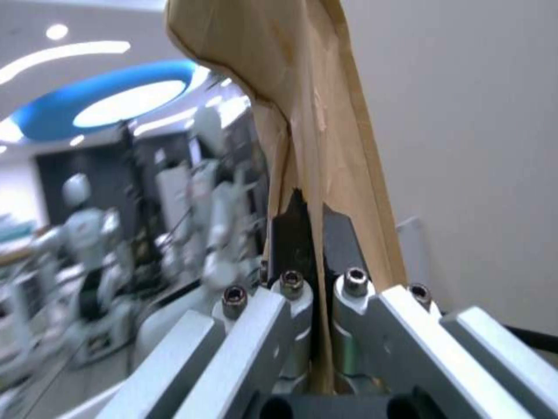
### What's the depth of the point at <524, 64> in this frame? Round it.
92 centimeters

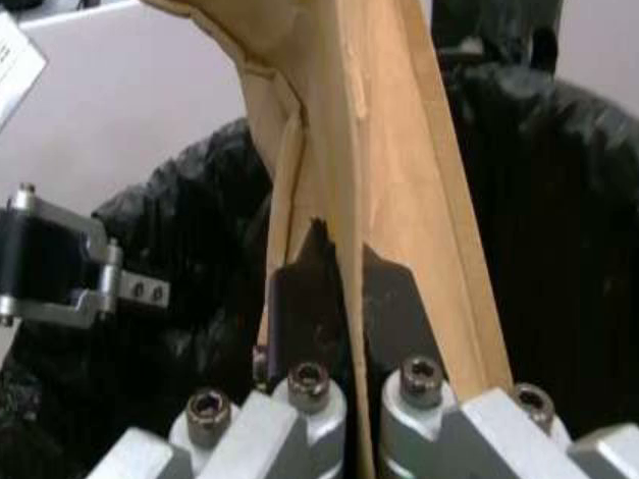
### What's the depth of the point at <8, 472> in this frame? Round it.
18 centimeters

